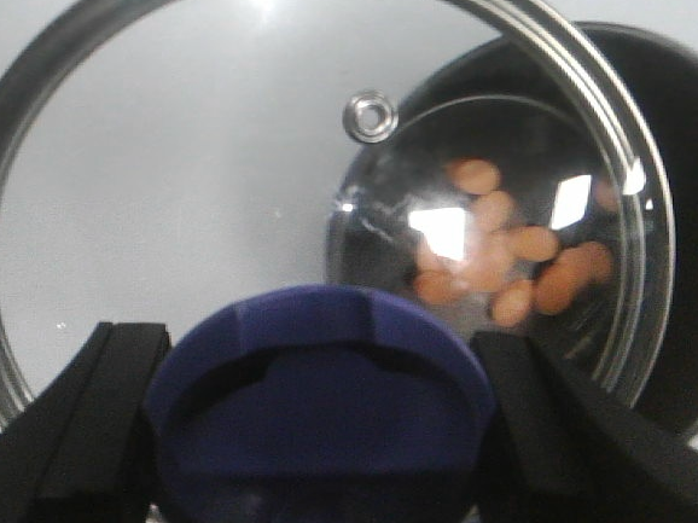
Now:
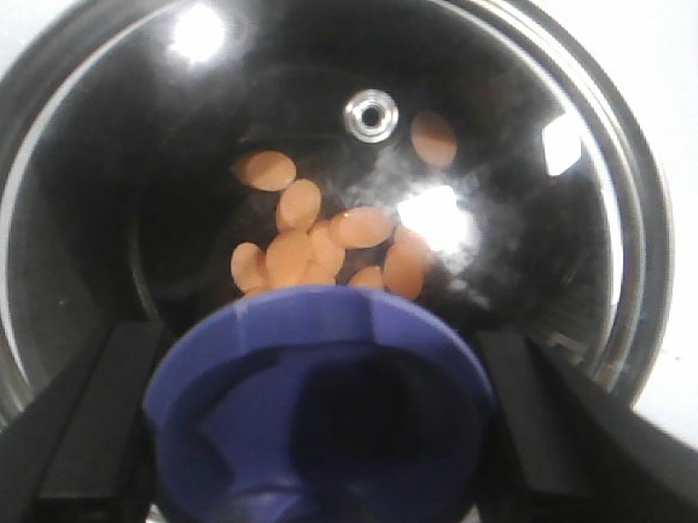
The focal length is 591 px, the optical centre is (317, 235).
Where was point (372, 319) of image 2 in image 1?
moved
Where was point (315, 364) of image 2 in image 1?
moved
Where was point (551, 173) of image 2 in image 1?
out of view
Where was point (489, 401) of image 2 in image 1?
on the gripper
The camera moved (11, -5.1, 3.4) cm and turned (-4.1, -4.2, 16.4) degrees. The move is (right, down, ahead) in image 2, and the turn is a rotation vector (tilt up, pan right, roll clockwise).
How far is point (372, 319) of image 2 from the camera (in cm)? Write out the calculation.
Same point in image 1: it moved, so can't triangulate
Depth ~ 9.5 cm
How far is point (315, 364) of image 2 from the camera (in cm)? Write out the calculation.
Same point in image 1: it moved, so can't triangulate
Depth ~ 9.9 cm
